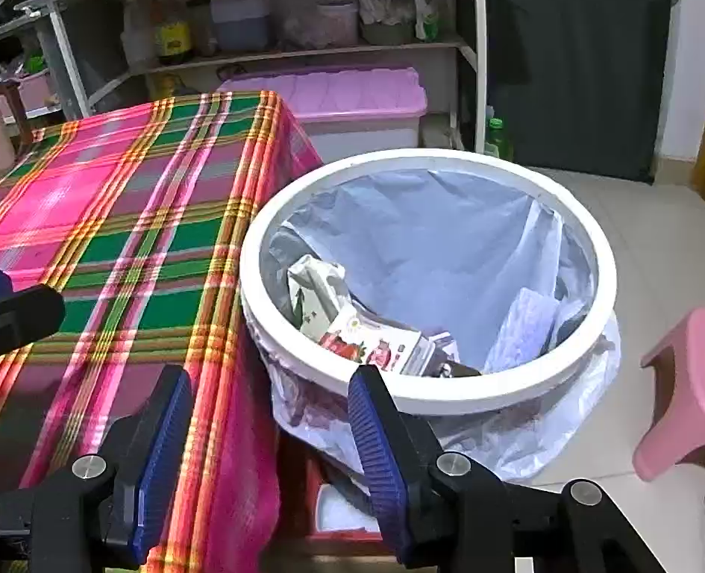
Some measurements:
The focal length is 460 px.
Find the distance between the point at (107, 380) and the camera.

roughly 8.7 inches

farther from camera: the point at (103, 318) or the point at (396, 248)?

the point at (396, 248)

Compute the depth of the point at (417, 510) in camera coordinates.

roughly 2.9 inches

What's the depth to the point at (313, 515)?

roughly 15.8 inches

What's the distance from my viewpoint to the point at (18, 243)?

roughly 12.9 inches

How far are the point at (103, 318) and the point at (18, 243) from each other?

roughly 6.5 inches

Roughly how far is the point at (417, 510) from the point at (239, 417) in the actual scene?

roughly 7.0 inches

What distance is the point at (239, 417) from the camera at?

roughly 9.2 inches

